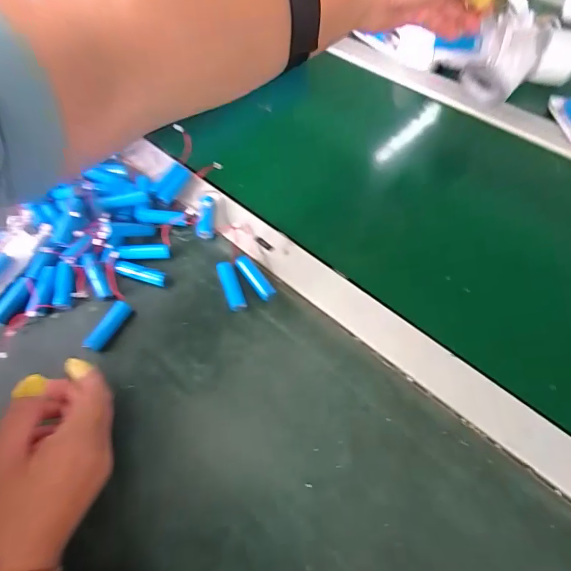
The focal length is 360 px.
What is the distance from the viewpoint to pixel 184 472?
0.28 metres

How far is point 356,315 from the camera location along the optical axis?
0.34 metres

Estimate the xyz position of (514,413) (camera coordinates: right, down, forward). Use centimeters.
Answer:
(18.9, 10.6, 29.3)

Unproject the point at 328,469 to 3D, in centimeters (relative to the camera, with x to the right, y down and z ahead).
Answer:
(3.4, 14.4, 27.9)

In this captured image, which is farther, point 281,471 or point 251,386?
point 251,386

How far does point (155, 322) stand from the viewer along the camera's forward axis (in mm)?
347

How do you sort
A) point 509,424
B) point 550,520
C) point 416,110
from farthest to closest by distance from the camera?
point 416,110, point 509,424, point 550,520

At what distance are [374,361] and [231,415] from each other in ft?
0.44

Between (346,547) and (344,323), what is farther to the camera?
(344,323)

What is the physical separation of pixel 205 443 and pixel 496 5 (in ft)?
1.49

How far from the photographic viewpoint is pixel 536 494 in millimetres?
262

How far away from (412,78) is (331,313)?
372 mm

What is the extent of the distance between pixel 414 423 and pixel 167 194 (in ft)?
1.12

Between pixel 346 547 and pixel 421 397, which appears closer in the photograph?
pixel 346 547

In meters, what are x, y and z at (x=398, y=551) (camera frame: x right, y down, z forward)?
(0.080, 0.189, 0.250)

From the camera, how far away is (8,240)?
1.232 feet

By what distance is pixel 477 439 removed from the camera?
28.3cm

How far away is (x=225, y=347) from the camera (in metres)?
0.33

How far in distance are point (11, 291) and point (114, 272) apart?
3.80 inches

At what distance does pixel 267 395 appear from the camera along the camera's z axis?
310 mm

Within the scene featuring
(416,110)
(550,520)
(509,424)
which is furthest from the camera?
(416,110)

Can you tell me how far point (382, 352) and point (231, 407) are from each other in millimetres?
141

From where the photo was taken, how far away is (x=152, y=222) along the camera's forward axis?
15.40 inches
